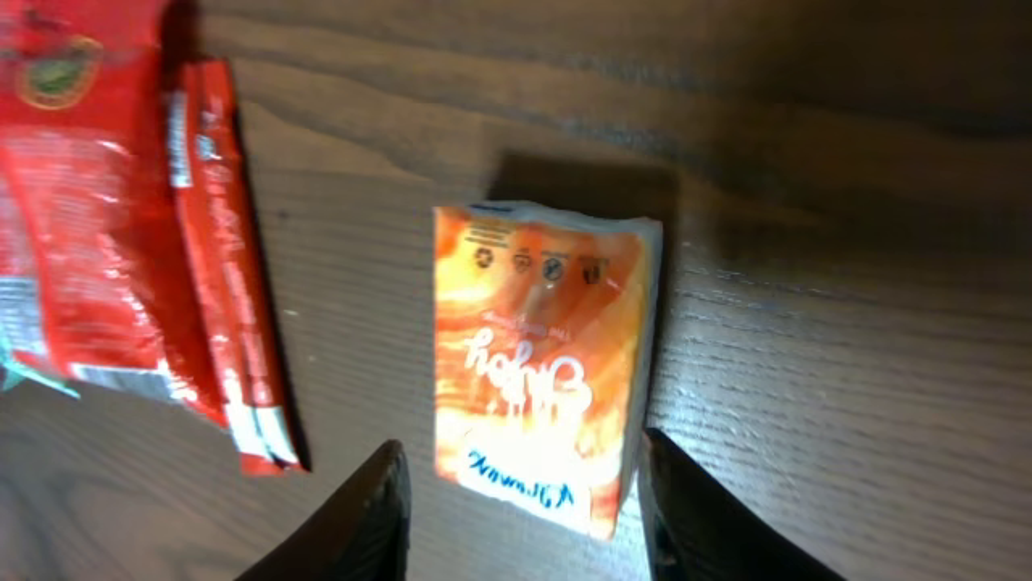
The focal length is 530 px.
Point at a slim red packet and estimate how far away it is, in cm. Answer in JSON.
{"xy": [213, 202], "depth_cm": 17.8}
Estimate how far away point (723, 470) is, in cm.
13.5
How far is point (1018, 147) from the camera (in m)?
0.095
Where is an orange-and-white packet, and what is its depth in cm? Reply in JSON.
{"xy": [545, 273], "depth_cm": 11.1}
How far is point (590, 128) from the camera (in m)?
0.127
